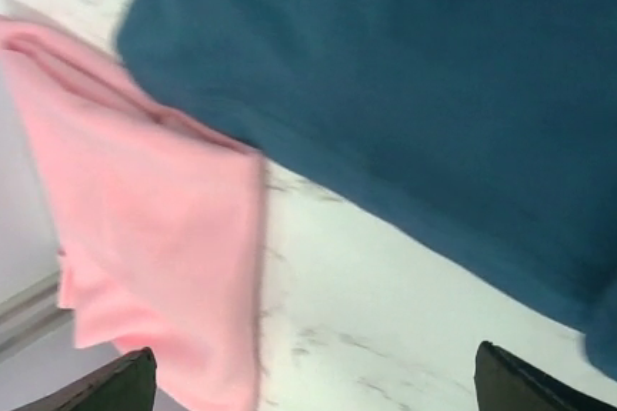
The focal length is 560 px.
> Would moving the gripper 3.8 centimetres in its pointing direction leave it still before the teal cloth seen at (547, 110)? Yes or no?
yes
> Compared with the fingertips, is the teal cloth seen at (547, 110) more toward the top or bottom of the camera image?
top
